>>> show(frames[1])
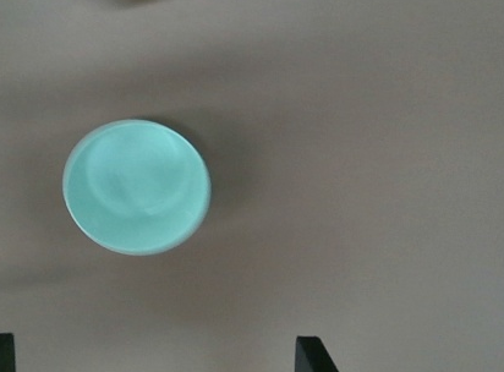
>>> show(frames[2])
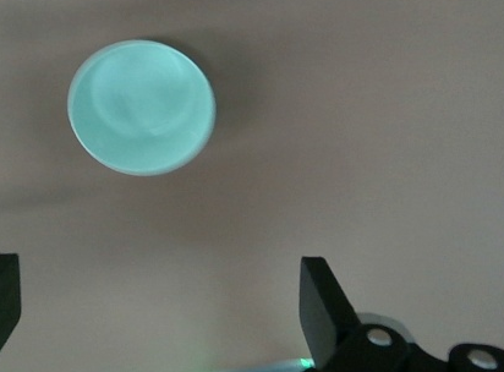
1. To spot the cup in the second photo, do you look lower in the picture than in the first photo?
no
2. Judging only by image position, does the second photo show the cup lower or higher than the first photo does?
higher
